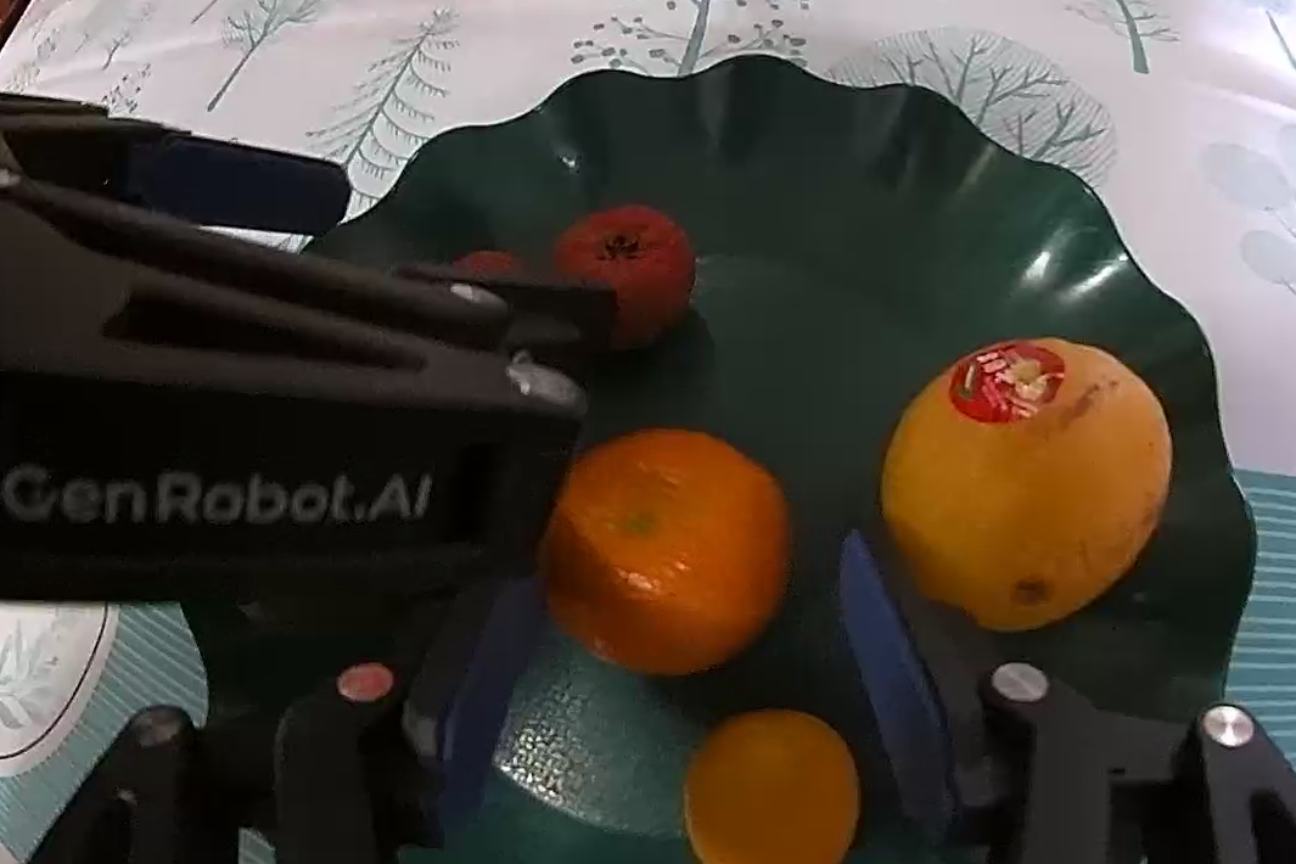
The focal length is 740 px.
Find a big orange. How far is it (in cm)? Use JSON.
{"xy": [669, 546], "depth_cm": 11.8}
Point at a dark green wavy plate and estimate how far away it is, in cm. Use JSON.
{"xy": [1111, 263], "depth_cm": 15.3}
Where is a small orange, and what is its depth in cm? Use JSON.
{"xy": [772, 803], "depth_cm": 10.6}
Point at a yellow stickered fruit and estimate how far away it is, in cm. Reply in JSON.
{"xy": [1028, 481], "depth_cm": 10.5}
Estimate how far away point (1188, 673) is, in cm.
11.0
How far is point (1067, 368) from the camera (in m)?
0.112
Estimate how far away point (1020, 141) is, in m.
0.205
